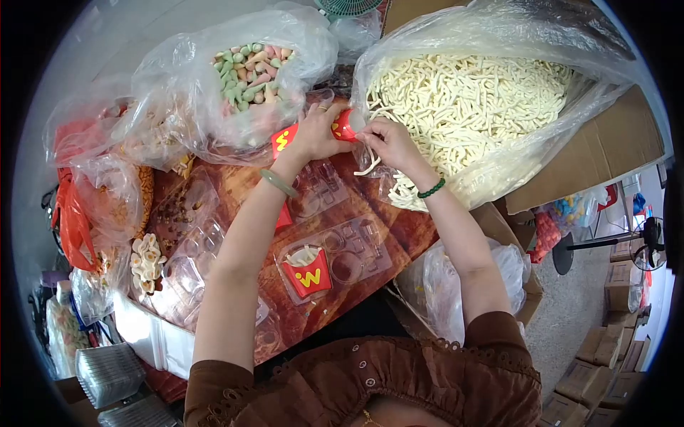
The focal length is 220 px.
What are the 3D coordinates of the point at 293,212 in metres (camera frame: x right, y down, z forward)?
(-0.102, -0.011, 0.409)

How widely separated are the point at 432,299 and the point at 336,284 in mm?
389

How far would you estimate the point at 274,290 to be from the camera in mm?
389

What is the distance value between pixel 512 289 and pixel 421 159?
2.210ft

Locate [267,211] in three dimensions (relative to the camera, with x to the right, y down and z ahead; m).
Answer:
(-0.115, -0.009, 0.299)

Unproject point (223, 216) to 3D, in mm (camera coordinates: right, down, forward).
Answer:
(-261, -3, 408)

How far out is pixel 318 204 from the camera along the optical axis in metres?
0.417

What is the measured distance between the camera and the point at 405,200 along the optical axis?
0.418 metres

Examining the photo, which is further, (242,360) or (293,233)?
(293,233)

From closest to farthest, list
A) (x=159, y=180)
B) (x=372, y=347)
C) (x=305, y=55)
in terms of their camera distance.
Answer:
1. (x=372, y=347)
2. (x=305, y=55)
3. (x=159, y=180)

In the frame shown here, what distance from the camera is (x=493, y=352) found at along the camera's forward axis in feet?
0.570

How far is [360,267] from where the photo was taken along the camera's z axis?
1.328ft

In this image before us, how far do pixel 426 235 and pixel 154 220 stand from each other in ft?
2.126

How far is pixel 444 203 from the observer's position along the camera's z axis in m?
0.335

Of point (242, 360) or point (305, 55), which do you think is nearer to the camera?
point (242, 360)

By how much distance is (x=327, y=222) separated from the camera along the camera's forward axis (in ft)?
1.382

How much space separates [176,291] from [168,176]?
0.289 meters

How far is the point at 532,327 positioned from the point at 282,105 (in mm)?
2061

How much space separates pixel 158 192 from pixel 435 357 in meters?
0.665

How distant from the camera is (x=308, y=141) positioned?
0.333 m

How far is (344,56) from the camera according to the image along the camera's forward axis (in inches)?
15.54

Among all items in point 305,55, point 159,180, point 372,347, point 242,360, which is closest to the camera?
point 242,360
